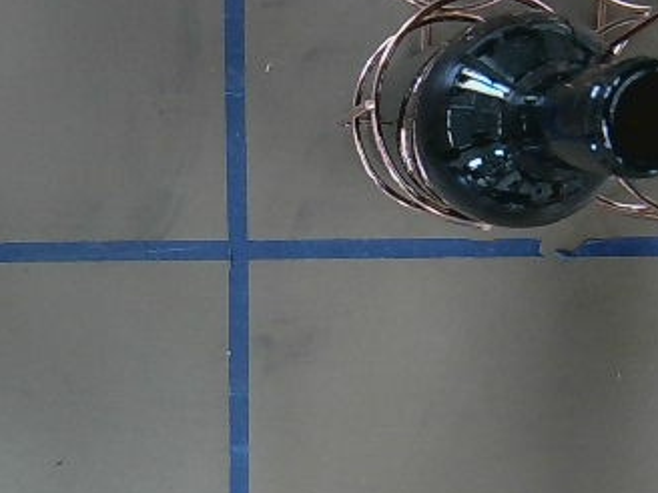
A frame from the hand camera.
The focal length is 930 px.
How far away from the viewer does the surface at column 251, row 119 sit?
Looking through the camera, the surface at column 251, row 119 is about 46.0 centimeters away.
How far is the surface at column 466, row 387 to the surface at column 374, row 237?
Measured point to point, the surface at column 466, row 387 and the surface at column 374, row 237 are 9.2 centimeters apart.
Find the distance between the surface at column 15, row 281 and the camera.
From the look of it, the surface at column 15, row 281 is 45.8 centimeters from the camera.
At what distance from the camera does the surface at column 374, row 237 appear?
Measured from the camera, the surface at column 374, row 237 is 47.0 centimeters away.
